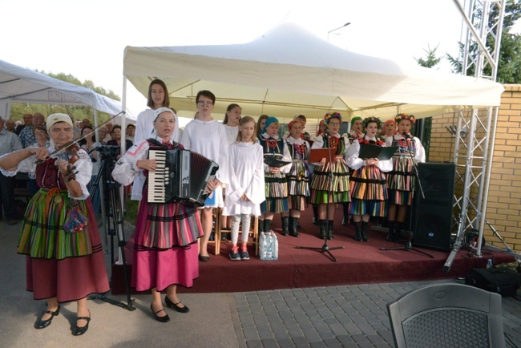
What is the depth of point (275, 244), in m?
4.059
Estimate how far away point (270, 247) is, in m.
4.055
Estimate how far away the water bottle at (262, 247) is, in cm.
404.7
